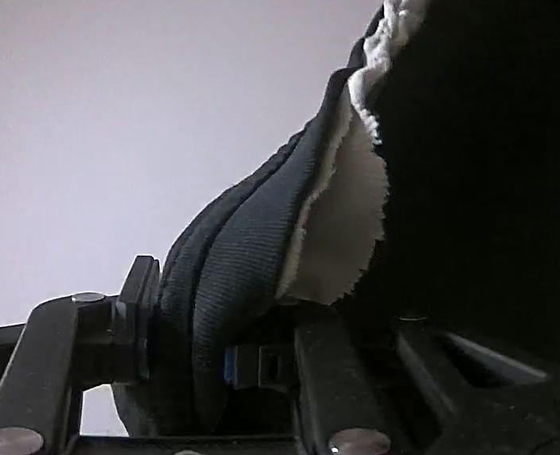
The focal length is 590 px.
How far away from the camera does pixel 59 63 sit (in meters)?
2.03

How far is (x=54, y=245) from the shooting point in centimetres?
200.6

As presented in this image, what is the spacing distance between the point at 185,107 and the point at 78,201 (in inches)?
19.88

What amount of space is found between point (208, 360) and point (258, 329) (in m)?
0.01

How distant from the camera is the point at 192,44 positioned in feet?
6.68

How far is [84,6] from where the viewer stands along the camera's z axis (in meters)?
2.04

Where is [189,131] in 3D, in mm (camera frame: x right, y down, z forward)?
(-314, -332, 2020)

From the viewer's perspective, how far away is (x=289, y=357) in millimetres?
97

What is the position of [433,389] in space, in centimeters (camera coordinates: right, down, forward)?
(2.3, 2.5, 8.5)

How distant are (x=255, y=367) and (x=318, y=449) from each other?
0.094 ft

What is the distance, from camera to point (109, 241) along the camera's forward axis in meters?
2.01

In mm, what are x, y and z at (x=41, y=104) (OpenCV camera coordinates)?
(-875, -441, 2023)

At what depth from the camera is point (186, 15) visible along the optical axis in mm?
2039

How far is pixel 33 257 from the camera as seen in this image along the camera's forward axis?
200.4 centimetres

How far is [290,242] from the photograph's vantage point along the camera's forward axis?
0.10m
